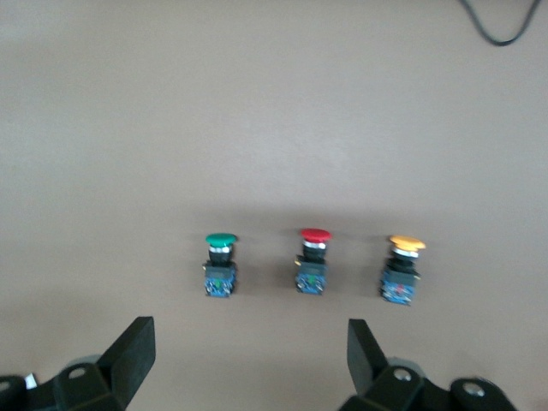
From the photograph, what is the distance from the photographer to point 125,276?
0.467 metres

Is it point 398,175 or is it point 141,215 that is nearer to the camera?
point 398,175

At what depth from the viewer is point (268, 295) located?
0.450m

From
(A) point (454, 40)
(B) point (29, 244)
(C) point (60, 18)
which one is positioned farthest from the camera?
(B) point (29, 244)

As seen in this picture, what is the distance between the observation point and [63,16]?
441mm

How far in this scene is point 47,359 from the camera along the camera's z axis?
1.611 feet

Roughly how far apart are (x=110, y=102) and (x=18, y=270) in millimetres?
283

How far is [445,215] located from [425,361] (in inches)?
7.78

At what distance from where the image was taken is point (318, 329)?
1.469 feet

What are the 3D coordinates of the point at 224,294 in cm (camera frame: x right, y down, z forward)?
(-6.6, 11.3, 42.7)

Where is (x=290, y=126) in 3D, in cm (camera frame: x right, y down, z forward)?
(1.9, -10.3, 42.6)

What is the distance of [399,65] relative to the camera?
1.334 feet

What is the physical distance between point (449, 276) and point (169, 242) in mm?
374

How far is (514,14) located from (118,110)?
0.508 metres

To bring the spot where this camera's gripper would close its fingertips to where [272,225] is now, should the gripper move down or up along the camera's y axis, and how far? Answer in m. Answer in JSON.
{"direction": "up", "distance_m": 0.035}

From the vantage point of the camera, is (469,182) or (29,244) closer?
(469,182)

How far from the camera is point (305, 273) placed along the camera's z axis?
41.4 centimetres

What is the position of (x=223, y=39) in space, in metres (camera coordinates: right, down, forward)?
(-0.067, -0.215, 0.424)

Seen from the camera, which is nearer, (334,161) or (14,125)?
(334,161)

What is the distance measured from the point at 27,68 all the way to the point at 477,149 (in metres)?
0.605

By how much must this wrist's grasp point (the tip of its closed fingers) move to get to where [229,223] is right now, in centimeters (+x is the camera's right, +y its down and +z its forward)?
(-5.1, -3.8, 28.2)

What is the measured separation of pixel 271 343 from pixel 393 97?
1.191 feet

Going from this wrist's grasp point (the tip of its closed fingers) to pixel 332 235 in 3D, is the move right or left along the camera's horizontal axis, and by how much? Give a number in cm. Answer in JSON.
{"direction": "right", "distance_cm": 8.5}

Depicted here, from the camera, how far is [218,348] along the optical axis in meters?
0.464

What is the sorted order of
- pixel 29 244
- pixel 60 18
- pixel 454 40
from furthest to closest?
pixel 29 244 > pixel 60 18 > pixel 454 40

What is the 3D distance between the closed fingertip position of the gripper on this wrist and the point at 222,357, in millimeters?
344

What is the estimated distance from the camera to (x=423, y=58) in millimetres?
404
